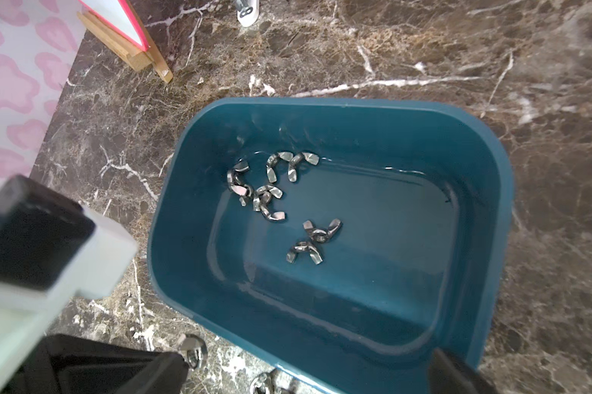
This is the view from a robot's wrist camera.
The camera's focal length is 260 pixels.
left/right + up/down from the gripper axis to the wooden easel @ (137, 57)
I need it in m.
It's 0.203 meters left and 0.115 meters up in the gripper's frame.
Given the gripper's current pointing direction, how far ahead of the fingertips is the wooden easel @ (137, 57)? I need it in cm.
Approximately 29.9 centimeters.
